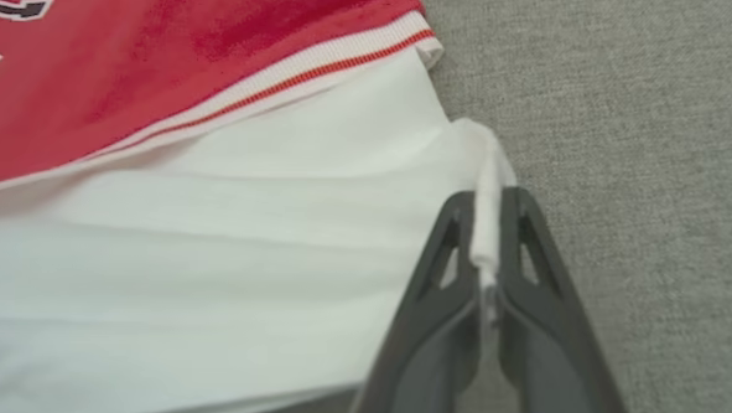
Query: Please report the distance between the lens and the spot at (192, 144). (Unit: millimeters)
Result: Roughly 168 mm from the viewpoint.
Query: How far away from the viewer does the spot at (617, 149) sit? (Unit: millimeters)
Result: About 138 mm.
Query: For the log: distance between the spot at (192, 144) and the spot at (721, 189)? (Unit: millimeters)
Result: My estimate is 131 mm.
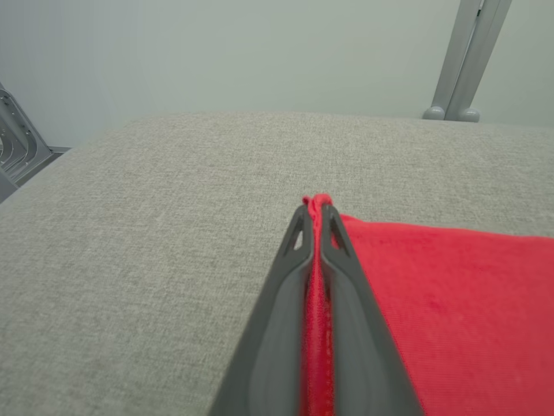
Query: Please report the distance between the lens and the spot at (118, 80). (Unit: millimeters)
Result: Roughly 613 mm from the viewpoint.
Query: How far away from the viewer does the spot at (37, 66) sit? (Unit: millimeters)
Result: About 630 mm.
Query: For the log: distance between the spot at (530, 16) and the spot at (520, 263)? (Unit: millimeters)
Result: My estimate is 485 mm.
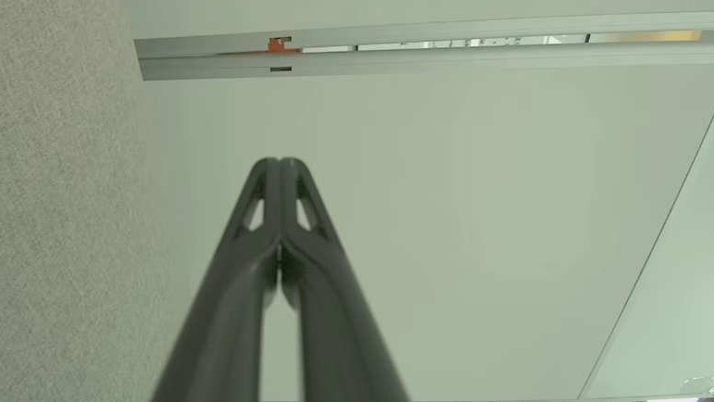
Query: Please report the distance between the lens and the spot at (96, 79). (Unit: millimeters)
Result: Roughly 283 mm from the viewpoint.
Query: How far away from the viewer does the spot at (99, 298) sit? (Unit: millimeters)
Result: About 289 mm.
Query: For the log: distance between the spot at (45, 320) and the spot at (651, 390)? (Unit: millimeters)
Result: My estimate is 1468 mm.
